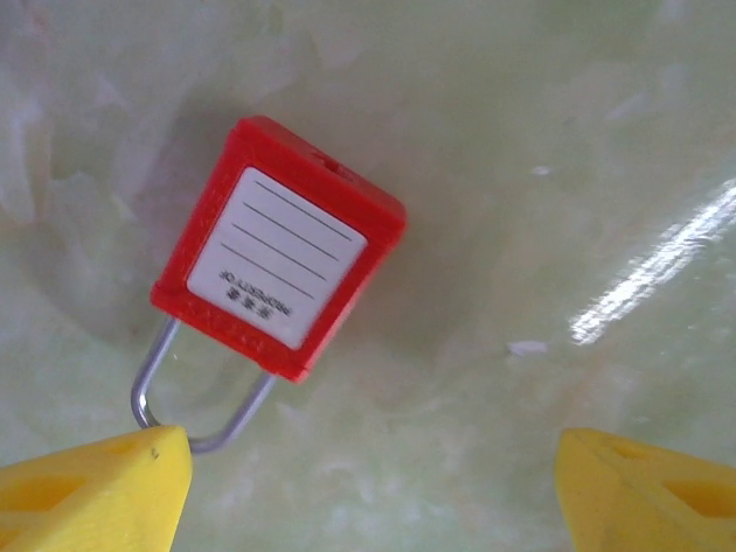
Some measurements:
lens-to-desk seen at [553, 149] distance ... 10 cm
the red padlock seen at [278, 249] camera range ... 9 cm
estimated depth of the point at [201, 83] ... 10 cm
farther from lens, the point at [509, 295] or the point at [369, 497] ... The point at [369, 497]
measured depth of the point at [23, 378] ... 13 cm
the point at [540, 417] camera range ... 13 cm
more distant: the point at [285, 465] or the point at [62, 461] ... The point at [285, 465]
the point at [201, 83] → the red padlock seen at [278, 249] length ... 4 cm
